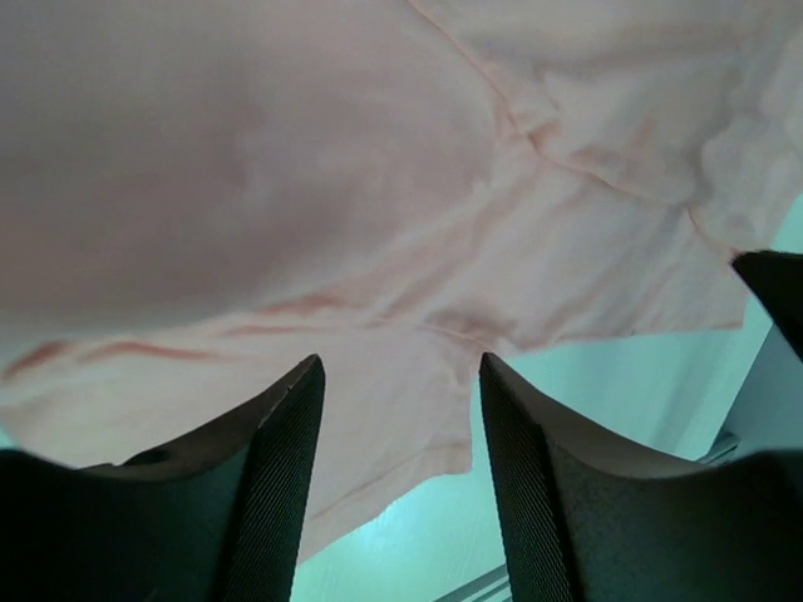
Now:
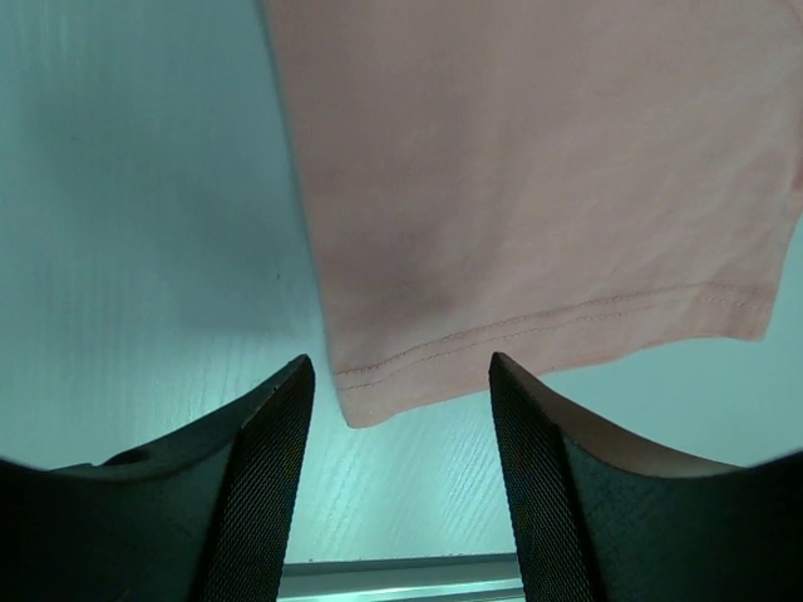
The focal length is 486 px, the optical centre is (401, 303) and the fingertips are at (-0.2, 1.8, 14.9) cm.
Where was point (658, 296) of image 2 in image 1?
[393, 471]
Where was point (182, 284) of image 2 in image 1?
out of view
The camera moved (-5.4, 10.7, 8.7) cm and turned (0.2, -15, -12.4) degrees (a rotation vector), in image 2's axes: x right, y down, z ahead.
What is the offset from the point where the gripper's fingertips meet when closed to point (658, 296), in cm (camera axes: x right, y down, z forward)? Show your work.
In image 1: (393, 471)
Lens distortion: small
Without the rotation = (393, 471) rotated by (-0.2, 15, 12.4) degrees = (484, 485)
Disparity in y = 485 - 296 = 189 px
Pixels from centre = 485 - 303 = 182 px
Depth = (focal length * move down - pixels from centre * move ahead) / disparity = (486 * 10.7 - 182 * 8.7) / 189 = (5200.2 - 1583.4) / 189 = 3616.8 / 189 = 19.1 cm
Right of the camera = (x - centre x) * depth / focal length = (658 - 401) * 19.1 / 486 = 10.1 cm
Down from the camera = (y - centre y) * depth / focal length = (296 - 303) * 19.1 / 486 = -0.3 cm
From the fingertips = (right, down, depth) - fingertips = (10.1, -0.3, 19.1) - (-0.2, 1.8, 14.9) = (10.3, -2.1, 4.2) cm
If I closed now, would that point be between the fingertips? no
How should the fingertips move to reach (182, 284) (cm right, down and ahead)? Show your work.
In image 1: out of view, so can't triangulate
Depth by eye ≈ 13.7 cm
Right of the camera = (x - centre x) * depth / focal length = (182 - 401) * 13.7 / 486 = -6.2 cm
Down from the camera = (y - centre y) * depth / focal length = (284 - 303) * 13.7 / 486 = -0.5 cm
From the fingertips = (right, down, depth) - fingertips = (-6.2, -0.5, 13.7) - (-0.2, 1.8, 14.9) = (-6.0, -2.3, -1.2) cm
If I closed now, would that point be between the fingertips? no
